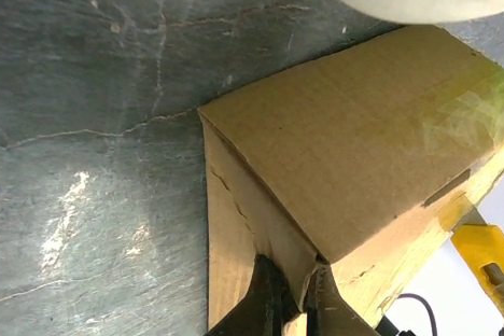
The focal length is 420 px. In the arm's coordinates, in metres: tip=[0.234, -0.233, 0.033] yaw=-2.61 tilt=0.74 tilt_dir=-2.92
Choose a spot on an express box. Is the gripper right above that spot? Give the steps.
Express box: pixel (382, 140)
Spot straight below the gripper: (242, 214)
Offset right in the image ≈ 0.027 m
Offset up in the image ≈ 0.056 m
Image right, in the arm's axes = (cos(yaw), sin(yaw)) = (cos(-2.61), sin(-2.61)) = (-0.862, -0.507)
Image up, in the arm's axes = (-sin(yaw), cos(yaw)) = (0.507, -0.862)
Move = offset right × image right + offset up × image up = 0.027 × (-0.862, -0.507) + 0.056 × (0.507, -0.862) = (0.005, -0.062) m
Target = tip + move = (0.234, -0.233) + (0.005, -0.062) = (0.239, -0.295) m
Length of the move = √(0.005² + (-0.062)²) = 0.062 m
Lined up (within 0.02 m)? 0.062 ≥ 0.02, so no
